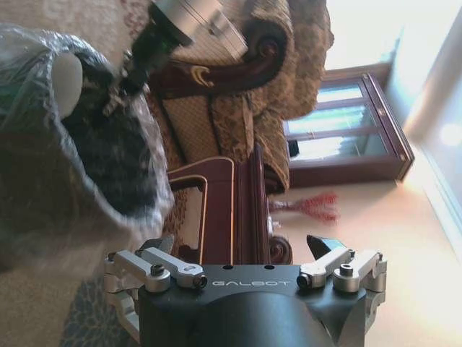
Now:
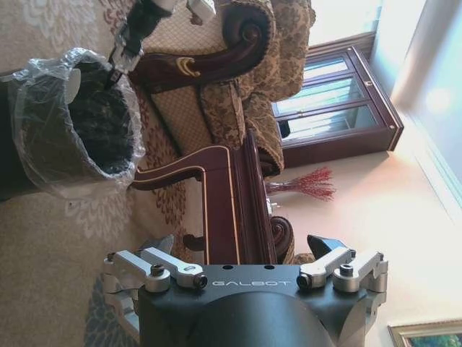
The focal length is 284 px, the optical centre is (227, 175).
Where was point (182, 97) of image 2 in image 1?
[193, 106]
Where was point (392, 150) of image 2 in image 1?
[401, 180]
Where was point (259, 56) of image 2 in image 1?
[274, 73]
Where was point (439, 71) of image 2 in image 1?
[454, 107]
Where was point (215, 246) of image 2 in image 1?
[209, 260]
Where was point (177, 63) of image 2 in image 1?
[192, 72]
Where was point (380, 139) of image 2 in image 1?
[390, 168]
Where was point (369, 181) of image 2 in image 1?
[375, 210]
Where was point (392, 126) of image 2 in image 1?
[402, 157]
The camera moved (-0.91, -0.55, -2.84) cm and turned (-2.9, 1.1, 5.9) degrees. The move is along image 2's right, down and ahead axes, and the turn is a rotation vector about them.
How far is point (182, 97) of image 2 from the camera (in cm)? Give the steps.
Same point in image 1: (193, 106)
Lens distortion: small
Without the rotation = (193, 106) rotated by (2.9, -1.1, -5.9) degrees = (179, 95)
Disparity in x = 179 − 182 = -3 px, too small to triangulate
Depth ≈ 142.0 cm
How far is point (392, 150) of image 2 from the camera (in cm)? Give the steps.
Same point in image 1: (401, 180)
Lens distortion: small
Without the rotation = (401, 180) rotated by (2.9, -1.1, -5.9) degrees = (393, 148)
Disparity in y = 148 − 150 = -2 px, too small to triangulate
Depth ≈ 335.7 cm
